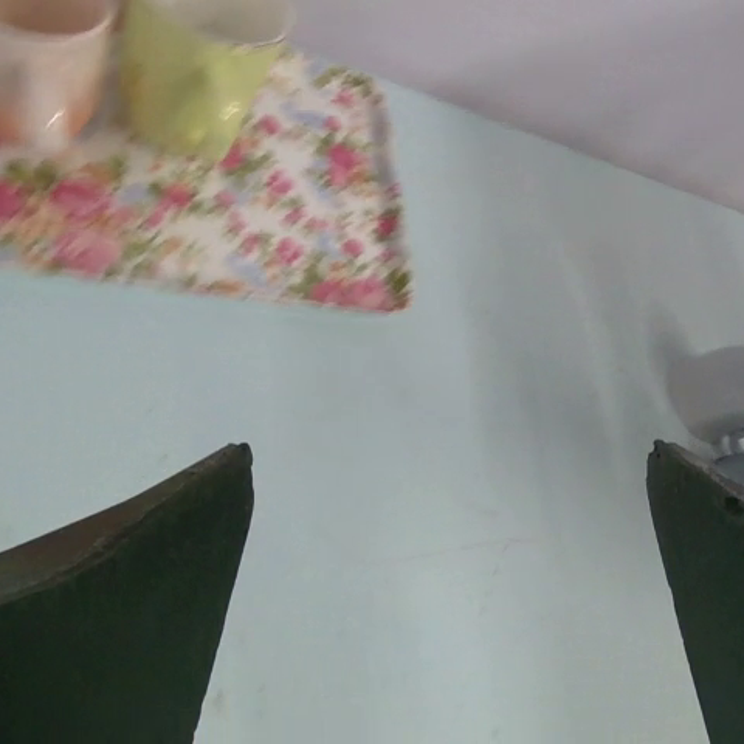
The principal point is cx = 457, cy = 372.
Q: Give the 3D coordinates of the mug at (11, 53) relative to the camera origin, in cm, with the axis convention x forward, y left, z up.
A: (31.3, 21.1, 15.1)
